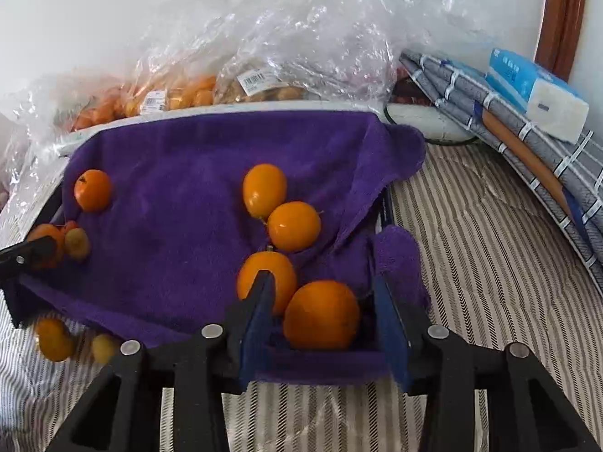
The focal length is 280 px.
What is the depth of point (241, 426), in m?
0.111
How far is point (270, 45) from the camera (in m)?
0.288
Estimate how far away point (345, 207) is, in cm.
19.8
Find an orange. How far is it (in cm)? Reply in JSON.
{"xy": [322, 316], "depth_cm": 11.9}
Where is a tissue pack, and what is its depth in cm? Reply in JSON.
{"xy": [538, 97], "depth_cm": 21.1}
